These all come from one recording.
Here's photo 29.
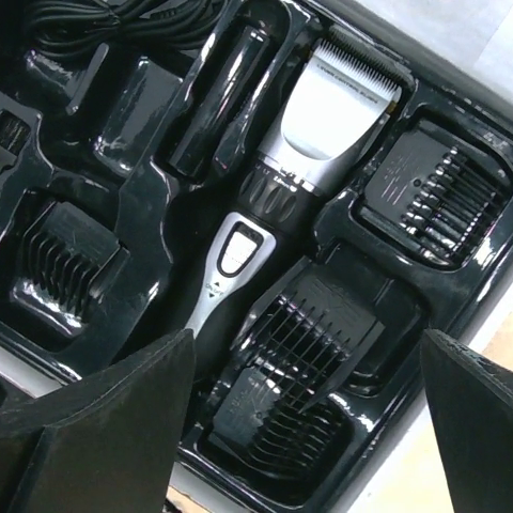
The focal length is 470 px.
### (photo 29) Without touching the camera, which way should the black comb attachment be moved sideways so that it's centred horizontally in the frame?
right

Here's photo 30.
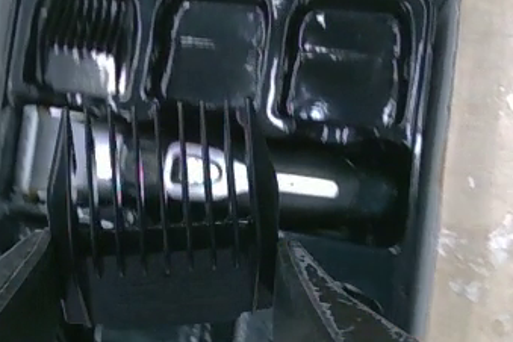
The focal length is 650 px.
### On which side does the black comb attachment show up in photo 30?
left

